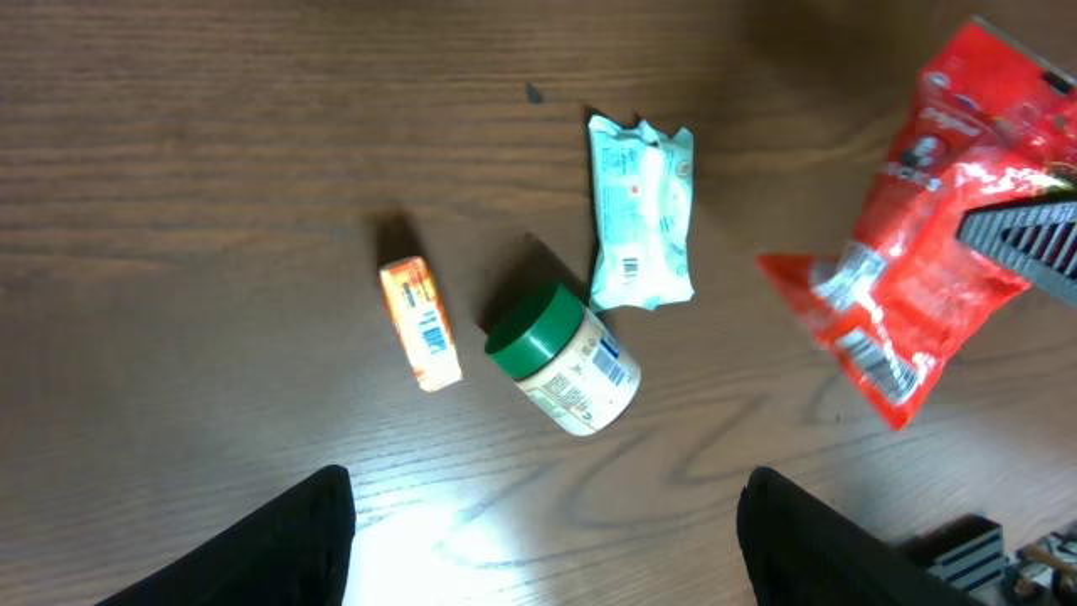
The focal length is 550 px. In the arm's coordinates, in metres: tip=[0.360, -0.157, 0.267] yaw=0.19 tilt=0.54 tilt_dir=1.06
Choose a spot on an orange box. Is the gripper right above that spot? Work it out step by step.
Orange box: pixel (416, 310)
Where the gripper would land: (387, 333)
Error right in the picture: about 0.011 m
Error up in the picture: about 0.018 m
Picture right, in the arm's axes = (cos(yaw), sin(yaw)) = (cos(0.19), sin(0.19)) = (0.982, 0.189)
Picture up, in the arm's axes = (-sin(yaw), cos(yaw)) = (-0.189, 0.982)
Move = error right * picture right + error up * picture up = 0.011 * (0.982, 0.189) + 0.018 * (-0.189, 0.982) = (0.007, 0.020) m
Goal = tip + move = (0.360, -0.157) + (0.007, 0.020) = (0.367, -0.137) m
Length of the move = sqrt(0.007^2 + 0.020^2) = 0.021 m
Lined up (within 0.02 m)? 0.021 >= 0.02, so no
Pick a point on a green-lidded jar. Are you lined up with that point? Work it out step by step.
Green-lidded jar: pixel (556, 350)
Where the gripper would land: (387, 333)
Error right in the picture: about 0.089 m
Error up in the picture: about -0.006 m
Picture right, in the arm's axes = (cos(yaw), sin(yaw)) = (cos(0.19), sin(0.19)) = (0.982, 0.189)
Picture up, in the arm's axes = (-sin(yaw), cos(yaw)) = (-0.189, 0.982)
Move = error right * picture right + error up * picture up = 0.089 * (0.982, 0.189) + (-0.006) * (-0.189, 0.982) = (0.089, 0.011) m
Goal = tip + move = (0.360, -0.157) + (0.089, 0.011) = (0.449, -0.146) m
Length of the move = sqrt(0.089^2 + 0.011^2) = 0.090 m
Lined up (within 0.02 m)? 0.090 >= 0.02, so no
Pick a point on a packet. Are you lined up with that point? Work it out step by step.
Packet: pixel (641, 160)
Where the gripper would land: (387, 333)
Error right in the picture: about 0.166 m
Error up in the picture: about 0.118 m
Picture right, in the arm's axes = (cos(yaw), sin(yaw)) = (cos(0.19), sin(0.19)) = (0.982, 0.189)
Picture up, in the arm's axes = (-sin(yaw), cos(yaw)) = (-0.189, 0.982)
Move = error right * picture right + error up * picture up = 0.166 * (0.982, 0.189) + 0.118 * (-0.189, 0.982) = (0.141, 0.147) m
Goal = tip + move = (0.360, -0.157) + (0.141, 0.147) = (0.501, -0.010) m
Length of the move = sqrt(0.141^2 + 0.147^2) = 0.204 m
Lined up (within 0.02 m)? 0.204 >= 0.02, so no
